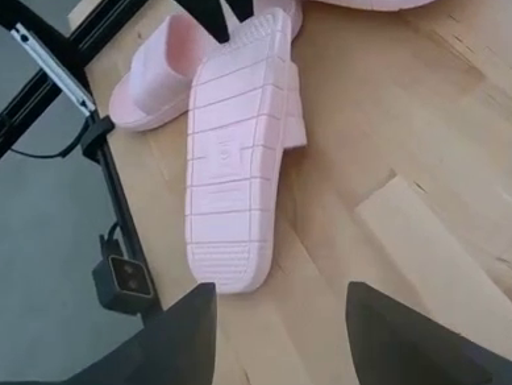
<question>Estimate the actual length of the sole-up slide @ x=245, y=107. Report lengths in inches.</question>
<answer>about 9.3 inches</answer>
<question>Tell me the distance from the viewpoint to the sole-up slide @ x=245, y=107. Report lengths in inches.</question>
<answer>about 14.1 inches</answer>
